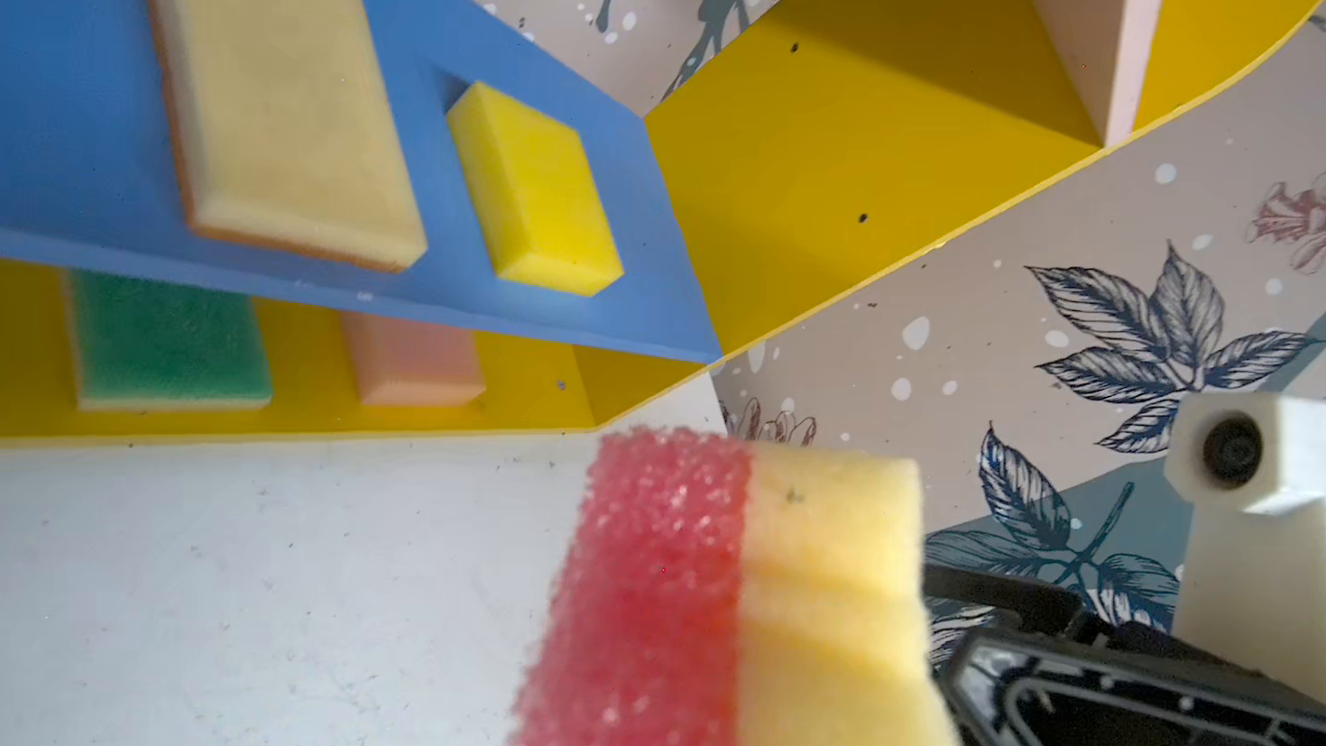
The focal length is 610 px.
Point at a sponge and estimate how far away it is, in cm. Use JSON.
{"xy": [280, 111], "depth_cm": 20.0}
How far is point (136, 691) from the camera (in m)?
0.25
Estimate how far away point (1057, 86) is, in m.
0.34
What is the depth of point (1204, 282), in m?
0.55
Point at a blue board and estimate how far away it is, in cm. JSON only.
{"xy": [9, 152], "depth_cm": 15.6}
